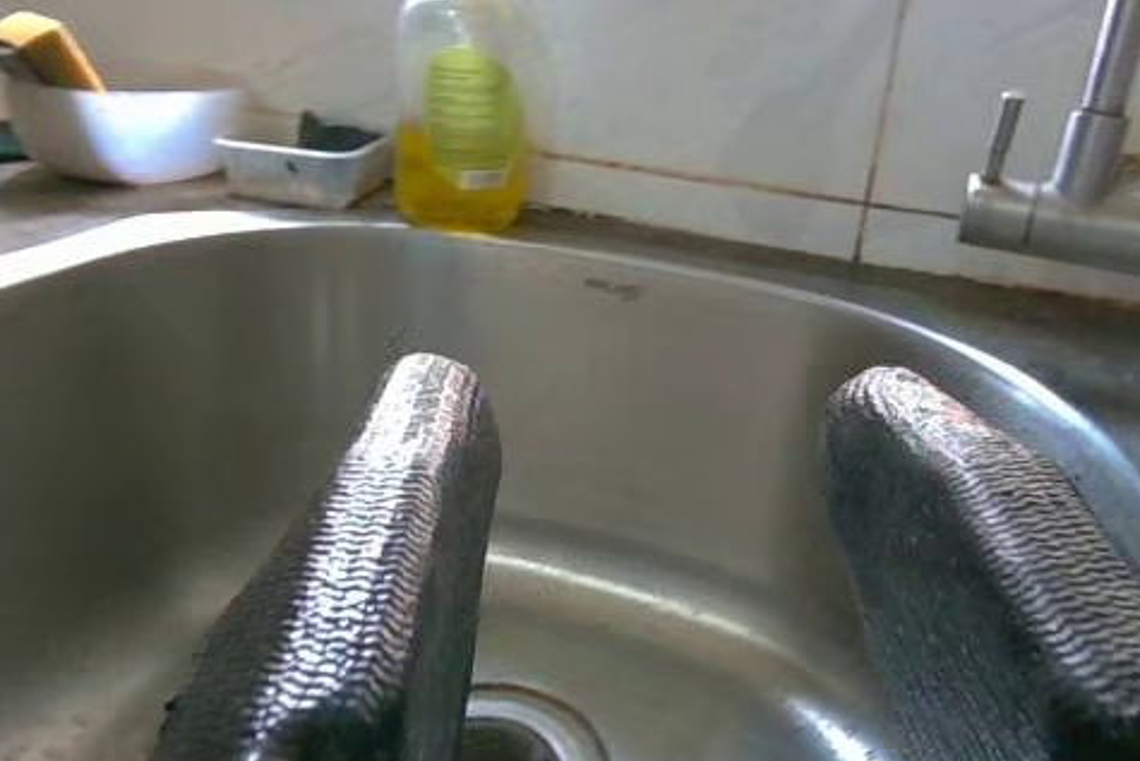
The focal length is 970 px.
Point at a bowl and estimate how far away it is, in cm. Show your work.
Pixel: (147, 133)
Opposite edges: (15, 128), (238, 128)
Apparent size = 238 − 15 = 223 px
Real size ≈ 11.7 cm
Distance from the camera = focal length × real size / apparent size = 970 × 11.7 / 223 = 50.9 cm
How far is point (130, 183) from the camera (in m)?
0.53
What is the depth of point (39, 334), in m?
0.40
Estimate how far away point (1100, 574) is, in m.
0.06
